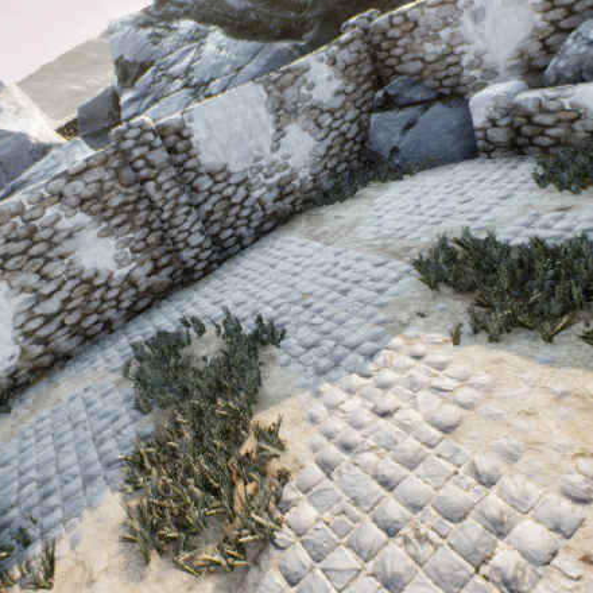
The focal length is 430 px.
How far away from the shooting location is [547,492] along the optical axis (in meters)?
3.29

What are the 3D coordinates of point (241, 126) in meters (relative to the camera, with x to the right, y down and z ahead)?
(-1.12, -3.48, 8.39)

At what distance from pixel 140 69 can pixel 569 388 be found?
51.4ft

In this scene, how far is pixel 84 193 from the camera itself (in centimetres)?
706

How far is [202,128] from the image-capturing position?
7950 millimetres

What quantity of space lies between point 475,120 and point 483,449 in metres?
6.62

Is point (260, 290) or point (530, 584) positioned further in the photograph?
point (260, 290)

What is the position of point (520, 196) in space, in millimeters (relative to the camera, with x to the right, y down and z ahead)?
(3342, -1561, 6837)

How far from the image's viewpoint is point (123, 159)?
727 centimetres

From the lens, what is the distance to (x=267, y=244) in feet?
29.1

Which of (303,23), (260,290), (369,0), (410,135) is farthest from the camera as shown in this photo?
(303,23)

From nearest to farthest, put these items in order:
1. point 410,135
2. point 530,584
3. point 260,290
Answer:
point 530,584
point 260,290
point 410,135

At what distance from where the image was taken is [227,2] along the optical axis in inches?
524

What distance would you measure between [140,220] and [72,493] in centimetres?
470

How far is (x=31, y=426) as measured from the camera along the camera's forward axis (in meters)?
6.21

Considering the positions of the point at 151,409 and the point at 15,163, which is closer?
the point at 151,409

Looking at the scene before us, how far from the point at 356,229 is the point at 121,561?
599cm

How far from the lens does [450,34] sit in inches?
328

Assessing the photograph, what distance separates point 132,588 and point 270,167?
7.45 m

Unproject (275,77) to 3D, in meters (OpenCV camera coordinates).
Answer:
(-0.45, -4.55, 8.54)

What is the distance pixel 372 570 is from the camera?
3220mm

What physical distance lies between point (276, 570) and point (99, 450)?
115 inches

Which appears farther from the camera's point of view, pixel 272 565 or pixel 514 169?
pixel 514 169
